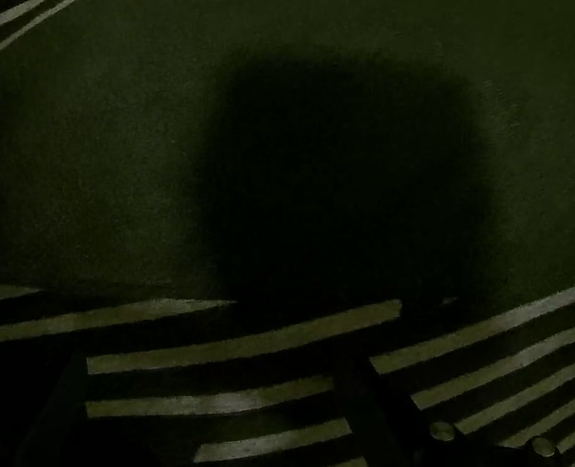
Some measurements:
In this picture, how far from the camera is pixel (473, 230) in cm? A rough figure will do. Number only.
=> 12
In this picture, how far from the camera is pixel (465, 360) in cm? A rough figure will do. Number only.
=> 12
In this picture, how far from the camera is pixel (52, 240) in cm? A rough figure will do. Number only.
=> 11
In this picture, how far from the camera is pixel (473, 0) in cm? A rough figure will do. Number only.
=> 12
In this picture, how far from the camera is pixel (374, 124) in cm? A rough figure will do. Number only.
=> 12
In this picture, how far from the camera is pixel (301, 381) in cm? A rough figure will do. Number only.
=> 12
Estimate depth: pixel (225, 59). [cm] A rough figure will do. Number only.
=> 11
